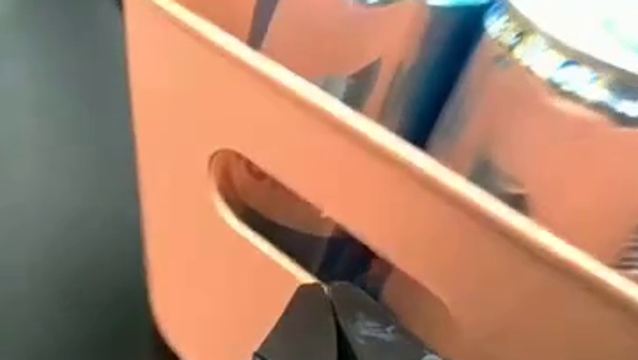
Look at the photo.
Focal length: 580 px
Relative to the camera, the spot at pixel <57, 300> sits at a depth of 19 centimetres.
The estimated depth of the spot at pixel <635, 217> from the camera is 12 centimetres.
distance from the spot at pixel <635, 217> to the spot at pixel <357, 314> is roughly 7 centimetres
The spot at pixel <293, 334> is at a depth of 8 centimetres.
The estimated depth of the spot at pixel <298, 350> from the camera is 8 centimetres.
